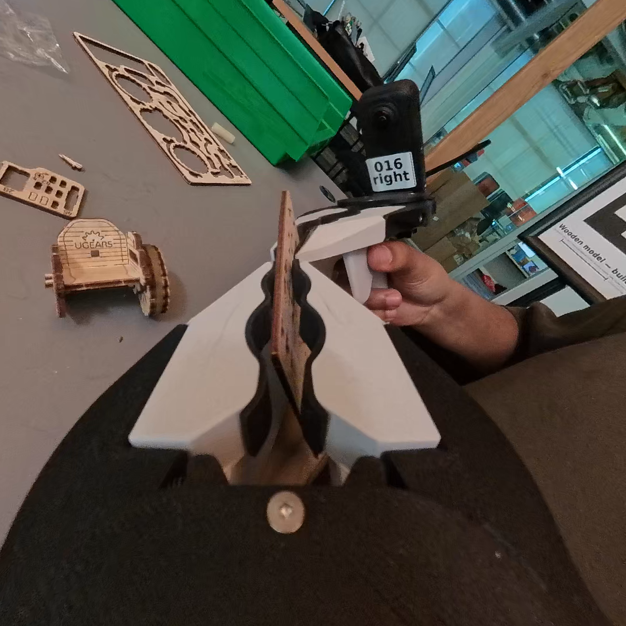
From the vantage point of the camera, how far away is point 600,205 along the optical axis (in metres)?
0.61

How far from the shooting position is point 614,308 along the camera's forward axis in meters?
0.33

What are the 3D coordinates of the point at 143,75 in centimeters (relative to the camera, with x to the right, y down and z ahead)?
(-16.4, -22.9, 28.2)

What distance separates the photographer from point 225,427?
6.7 cm

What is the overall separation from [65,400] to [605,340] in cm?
36.5

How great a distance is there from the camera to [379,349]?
0.292ft

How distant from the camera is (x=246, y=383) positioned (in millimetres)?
77

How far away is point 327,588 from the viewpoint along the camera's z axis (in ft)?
0.15

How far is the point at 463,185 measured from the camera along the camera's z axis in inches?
153.81

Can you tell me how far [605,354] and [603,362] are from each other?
0.037ft

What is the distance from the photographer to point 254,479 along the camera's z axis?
15.7 centimetres

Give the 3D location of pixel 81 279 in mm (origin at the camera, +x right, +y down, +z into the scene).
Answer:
(-95, -14, 124)

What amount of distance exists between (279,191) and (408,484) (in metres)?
0.35

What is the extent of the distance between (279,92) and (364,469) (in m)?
0.40

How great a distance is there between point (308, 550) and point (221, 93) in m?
0.44

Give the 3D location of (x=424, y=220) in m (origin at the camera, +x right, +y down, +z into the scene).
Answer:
(0.075, -0.065, 0.221)

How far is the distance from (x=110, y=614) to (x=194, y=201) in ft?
0.81

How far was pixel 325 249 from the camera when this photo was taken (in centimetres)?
17.2
